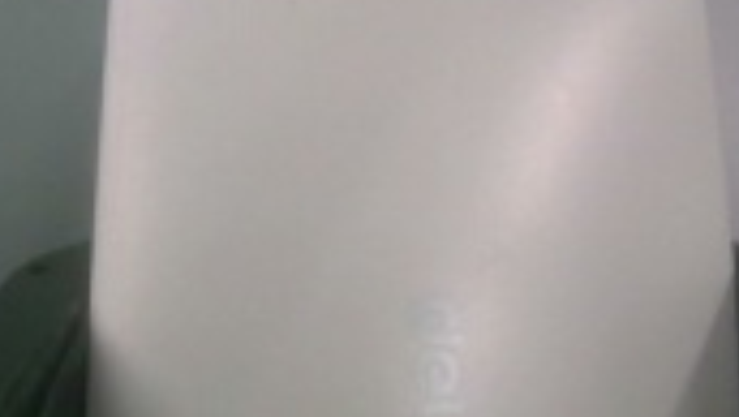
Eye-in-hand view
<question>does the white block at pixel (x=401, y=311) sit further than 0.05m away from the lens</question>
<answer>yes</answer>
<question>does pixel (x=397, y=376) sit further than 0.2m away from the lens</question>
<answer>no</answer>
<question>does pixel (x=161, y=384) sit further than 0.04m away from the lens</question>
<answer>yes</answer>
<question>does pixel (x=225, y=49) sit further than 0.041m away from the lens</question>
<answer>yes</answer>
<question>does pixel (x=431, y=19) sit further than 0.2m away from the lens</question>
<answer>no</answer>
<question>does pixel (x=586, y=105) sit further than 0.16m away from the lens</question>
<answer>no</answer>
